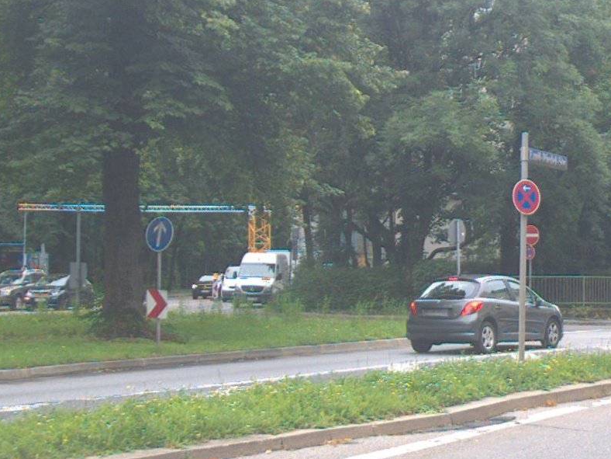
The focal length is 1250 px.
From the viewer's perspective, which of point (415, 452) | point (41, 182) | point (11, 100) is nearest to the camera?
point (415, 452)

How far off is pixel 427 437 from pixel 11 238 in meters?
73.4

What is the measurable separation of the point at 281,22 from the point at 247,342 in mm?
6083

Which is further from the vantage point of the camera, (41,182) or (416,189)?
(416,189)

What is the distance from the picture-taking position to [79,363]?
21.0 m

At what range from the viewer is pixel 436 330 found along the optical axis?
23433 mm

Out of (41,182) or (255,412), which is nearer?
(255,412)

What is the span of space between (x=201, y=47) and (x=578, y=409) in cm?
1374

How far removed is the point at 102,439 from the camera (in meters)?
9.50

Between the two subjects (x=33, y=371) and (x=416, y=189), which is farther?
(x=416, y=189)

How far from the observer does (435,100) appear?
3690 centimetres

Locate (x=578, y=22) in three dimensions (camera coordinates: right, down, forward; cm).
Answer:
(823, -598, 3729)

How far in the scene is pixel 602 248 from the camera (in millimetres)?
49675

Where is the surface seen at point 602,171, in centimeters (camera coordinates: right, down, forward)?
(904, -170, 3758)

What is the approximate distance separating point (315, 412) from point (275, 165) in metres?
15.3

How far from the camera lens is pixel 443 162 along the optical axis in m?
42.9

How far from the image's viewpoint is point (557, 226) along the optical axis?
143 ft

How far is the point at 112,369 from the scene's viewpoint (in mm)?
21137

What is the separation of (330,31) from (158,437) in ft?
49.6

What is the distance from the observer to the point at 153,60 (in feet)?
79.1

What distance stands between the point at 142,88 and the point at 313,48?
13.3 ft

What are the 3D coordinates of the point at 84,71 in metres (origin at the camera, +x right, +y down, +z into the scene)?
(-4.14, -2.85, 24.45)

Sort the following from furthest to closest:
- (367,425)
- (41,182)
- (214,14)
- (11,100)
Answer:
(11,100) → (41,182) → (214,14) → (367,425)
